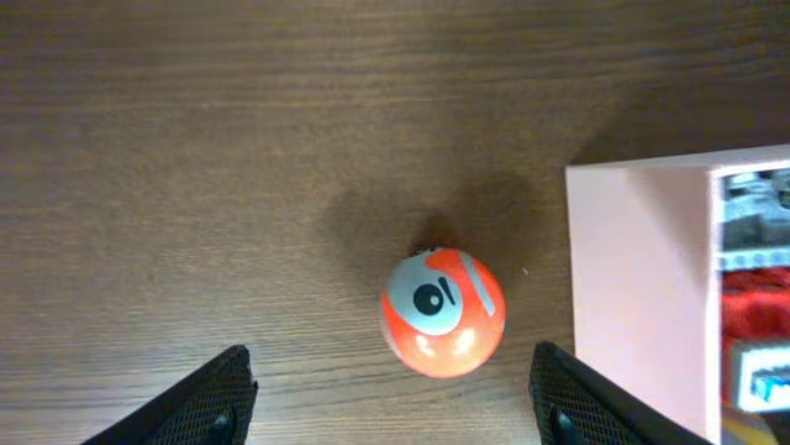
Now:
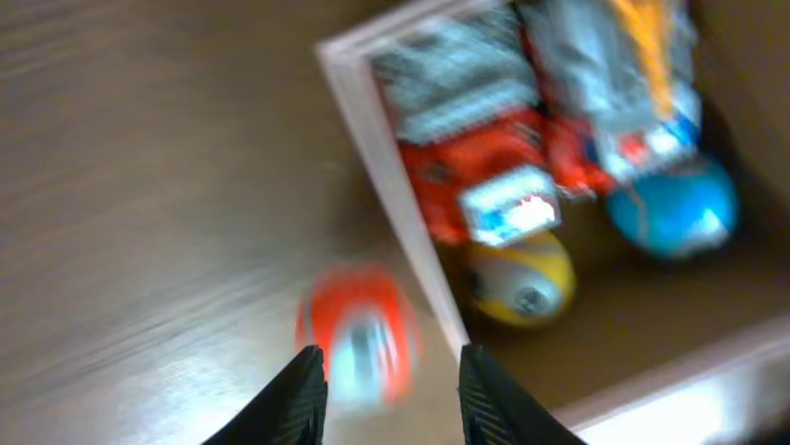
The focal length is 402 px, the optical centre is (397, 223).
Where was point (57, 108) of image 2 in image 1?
[303, 142]
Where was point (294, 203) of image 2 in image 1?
hidden
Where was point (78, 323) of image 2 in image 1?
[211, 342]
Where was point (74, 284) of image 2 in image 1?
[229, 302]
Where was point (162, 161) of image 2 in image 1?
[367, 213]
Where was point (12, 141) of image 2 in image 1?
[253, 158]
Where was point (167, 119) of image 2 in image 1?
[390, 178]
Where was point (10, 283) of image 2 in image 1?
[177, 281]
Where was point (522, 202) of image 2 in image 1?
out of view
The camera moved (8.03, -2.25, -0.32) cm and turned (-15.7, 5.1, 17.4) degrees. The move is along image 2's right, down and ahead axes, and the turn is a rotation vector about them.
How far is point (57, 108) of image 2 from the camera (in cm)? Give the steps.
Match in image 1: (303, 142)
Lens distortion: small
Without the rotation = (303, 142) rotated by (15.7, -5.1, -17.4) degrees = (214, 58)
Parallax in x = 214 − 57 = 157 px
Pixels from centre = 214 − 397 = -183 px
Depth = (focal length × move right − pixels from centre × move ahead) / parallax = (402 × 8.03 − (-183) × (-0.32)) / 157 = (3228.06 − 58.56) / 157 = 3169.5 / 157 = 20.2 cm
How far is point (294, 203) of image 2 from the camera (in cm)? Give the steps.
Match in image 1: hidden, so can't triangulate
Depth by eye ≈ 23.0 cm
